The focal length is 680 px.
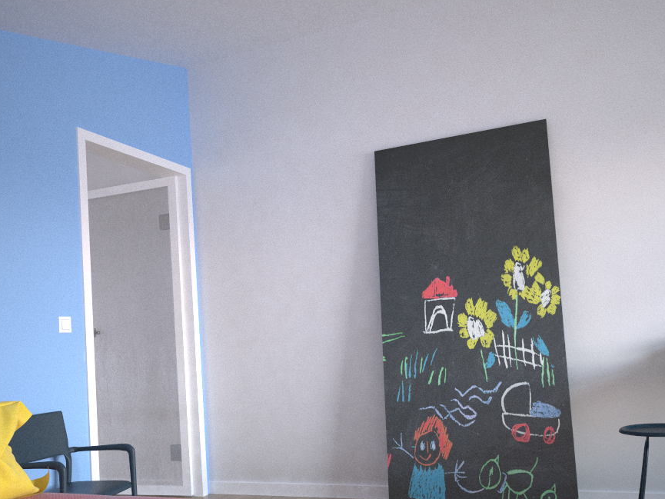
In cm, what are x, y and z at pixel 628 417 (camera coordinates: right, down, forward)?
(148, 84, 340)

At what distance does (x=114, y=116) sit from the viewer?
12.8 ft

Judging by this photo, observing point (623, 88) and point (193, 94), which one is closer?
point (623, 88)

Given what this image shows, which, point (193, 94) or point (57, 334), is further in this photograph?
point (193, 94)

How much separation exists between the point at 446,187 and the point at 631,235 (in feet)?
3.20

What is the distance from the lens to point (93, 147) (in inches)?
148

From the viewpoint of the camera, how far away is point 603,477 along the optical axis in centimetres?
341

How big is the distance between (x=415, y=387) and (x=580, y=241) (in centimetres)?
115

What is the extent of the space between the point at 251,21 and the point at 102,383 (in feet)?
8.24

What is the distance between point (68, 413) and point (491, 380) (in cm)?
214

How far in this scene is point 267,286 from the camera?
14.0 ft

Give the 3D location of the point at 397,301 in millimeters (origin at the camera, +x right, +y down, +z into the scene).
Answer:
(364, 292, 3797)

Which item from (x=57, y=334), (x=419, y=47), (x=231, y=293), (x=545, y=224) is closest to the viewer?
(x=57, y=334)

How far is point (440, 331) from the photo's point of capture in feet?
12.0

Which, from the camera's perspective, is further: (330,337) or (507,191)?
(330,337)

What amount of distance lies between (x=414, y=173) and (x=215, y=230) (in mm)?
1377

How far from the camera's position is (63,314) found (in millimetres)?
3321

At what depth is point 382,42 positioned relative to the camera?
13.6 feet

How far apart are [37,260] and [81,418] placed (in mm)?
820

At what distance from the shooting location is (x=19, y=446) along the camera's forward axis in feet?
9.41

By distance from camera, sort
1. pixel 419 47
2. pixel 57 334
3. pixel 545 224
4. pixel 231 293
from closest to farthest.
pixel 57 334 < pixel 545 224 < pixel 419 47 < pixel 231 293

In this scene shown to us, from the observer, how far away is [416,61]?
403cm

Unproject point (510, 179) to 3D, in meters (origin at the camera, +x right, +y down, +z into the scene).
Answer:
(0.95, -0.37, 3.69)
